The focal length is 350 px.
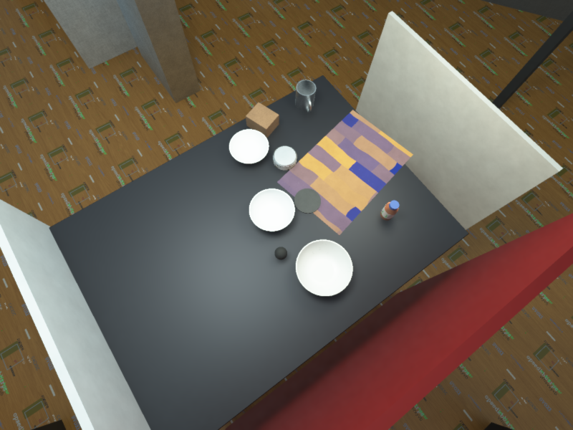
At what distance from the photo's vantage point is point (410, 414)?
1.84 meters

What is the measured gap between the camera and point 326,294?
1.06 m

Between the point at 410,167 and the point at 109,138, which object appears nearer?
the point at 410,167

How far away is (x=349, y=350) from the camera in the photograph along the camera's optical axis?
132.2cm

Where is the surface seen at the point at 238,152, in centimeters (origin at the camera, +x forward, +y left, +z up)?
(127.9, 17.3, 22.8)

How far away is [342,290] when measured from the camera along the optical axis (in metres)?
1.07

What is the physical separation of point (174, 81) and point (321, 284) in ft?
6.03

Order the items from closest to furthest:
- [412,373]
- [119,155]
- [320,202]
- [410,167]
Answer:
[412,373] < [320,202] < [410,167] < [119,155]

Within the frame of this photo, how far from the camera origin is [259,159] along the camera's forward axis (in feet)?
4.11

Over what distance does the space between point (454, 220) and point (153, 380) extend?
108.6 centimetres

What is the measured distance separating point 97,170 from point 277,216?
5.387ft

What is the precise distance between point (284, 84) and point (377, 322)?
1833 millimetres

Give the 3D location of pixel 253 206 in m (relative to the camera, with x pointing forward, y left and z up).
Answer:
(1.182, 0.110, 0.030)

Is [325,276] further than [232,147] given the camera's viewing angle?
No

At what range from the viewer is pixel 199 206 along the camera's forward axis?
1205 millimetres

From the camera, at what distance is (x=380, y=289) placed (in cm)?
112.4

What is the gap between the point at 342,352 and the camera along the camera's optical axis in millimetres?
1388
